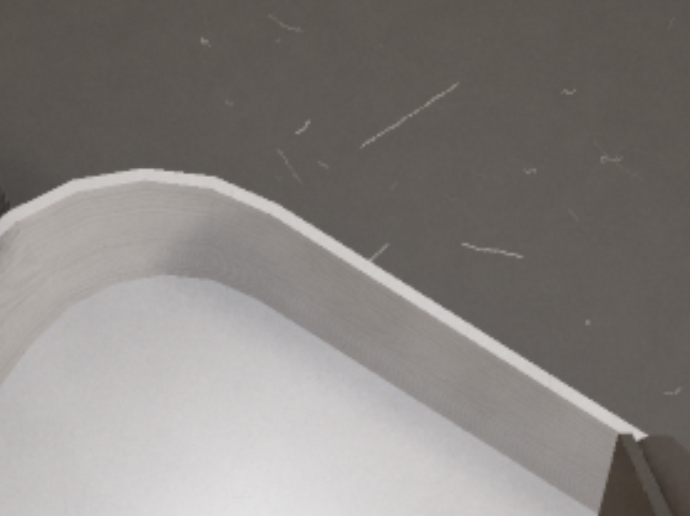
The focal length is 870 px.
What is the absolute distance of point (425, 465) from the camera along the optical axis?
0.187 m

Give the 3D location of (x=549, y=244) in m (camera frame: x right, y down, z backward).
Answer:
(0.049, -0.003, -0.210)

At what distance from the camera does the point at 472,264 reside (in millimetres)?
206

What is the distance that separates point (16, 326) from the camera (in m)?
0.168

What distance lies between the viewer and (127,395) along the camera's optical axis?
7.18 inches

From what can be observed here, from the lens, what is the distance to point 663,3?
0.777ft

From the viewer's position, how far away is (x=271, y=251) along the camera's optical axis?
160mm

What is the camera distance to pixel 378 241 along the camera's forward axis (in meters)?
0.205

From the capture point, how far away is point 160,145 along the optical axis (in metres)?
0.205

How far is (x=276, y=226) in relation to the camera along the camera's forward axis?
0.485 feet
